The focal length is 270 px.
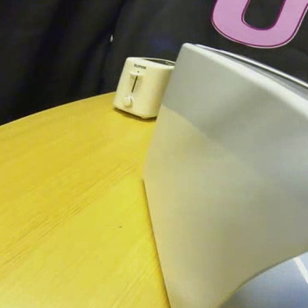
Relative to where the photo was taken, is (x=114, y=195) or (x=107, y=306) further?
(x=114, y=195)

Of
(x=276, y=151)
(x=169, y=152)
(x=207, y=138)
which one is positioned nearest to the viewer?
(x=276, y=151)

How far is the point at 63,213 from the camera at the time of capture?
1.068ft

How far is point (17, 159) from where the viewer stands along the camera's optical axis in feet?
1.369

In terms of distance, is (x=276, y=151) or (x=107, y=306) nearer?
(x=276, y=151)

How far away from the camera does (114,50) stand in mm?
894

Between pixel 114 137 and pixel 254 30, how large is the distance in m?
0.558

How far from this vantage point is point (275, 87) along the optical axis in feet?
0.417

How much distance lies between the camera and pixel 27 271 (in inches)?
9.11

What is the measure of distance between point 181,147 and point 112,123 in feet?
1.329

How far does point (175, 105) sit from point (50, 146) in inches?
11.51

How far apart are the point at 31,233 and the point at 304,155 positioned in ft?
0.984

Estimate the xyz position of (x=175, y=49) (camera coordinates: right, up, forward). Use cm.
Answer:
(6.1, 41.0, 83.8)

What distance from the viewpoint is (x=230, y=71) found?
0.573 feet

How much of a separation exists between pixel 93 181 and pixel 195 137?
9.27 inches

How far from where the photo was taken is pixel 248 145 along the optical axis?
14.2 centimetres

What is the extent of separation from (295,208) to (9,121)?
0.835 m

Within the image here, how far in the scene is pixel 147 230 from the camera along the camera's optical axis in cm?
32.2

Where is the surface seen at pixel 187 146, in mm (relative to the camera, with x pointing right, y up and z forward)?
(29, 8, 233)

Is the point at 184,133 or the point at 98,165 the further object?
the point at 98,165

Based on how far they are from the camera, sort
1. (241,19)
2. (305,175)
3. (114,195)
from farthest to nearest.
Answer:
(241,19) → (114,195) → (305,175)

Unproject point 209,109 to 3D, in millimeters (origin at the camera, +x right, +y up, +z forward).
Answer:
(42, 41, 201)

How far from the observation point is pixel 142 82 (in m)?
0.620
